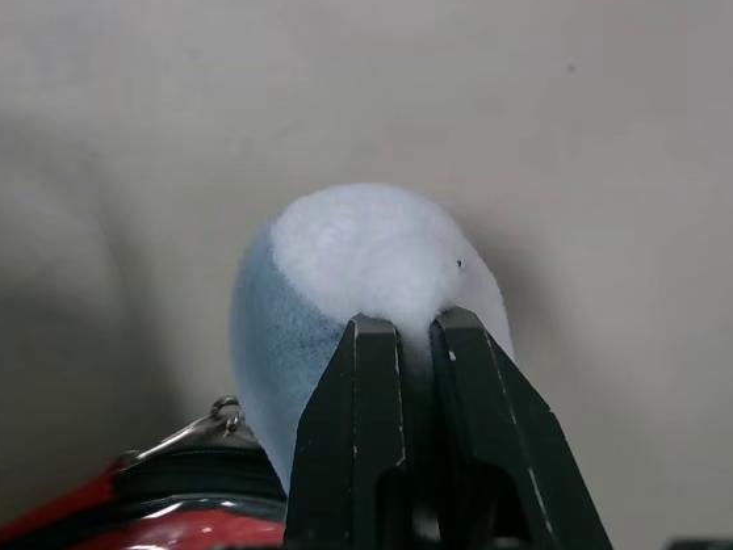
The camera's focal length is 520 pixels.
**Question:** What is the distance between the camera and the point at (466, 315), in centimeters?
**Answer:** ~9 centimeters.

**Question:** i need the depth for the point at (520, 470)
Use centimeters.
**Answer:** ~6 centimeters.

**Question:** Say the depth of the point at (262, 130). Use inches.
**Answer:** ~7 inches.

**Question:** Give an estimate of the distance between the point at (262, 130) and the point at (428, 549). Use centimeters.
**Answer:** ~14 centimeters.

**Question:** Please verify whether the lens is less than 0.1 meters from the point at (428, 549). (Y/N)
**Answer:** Y.

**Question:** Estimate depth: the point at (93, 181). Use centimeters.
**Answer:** ~17 centimeters.

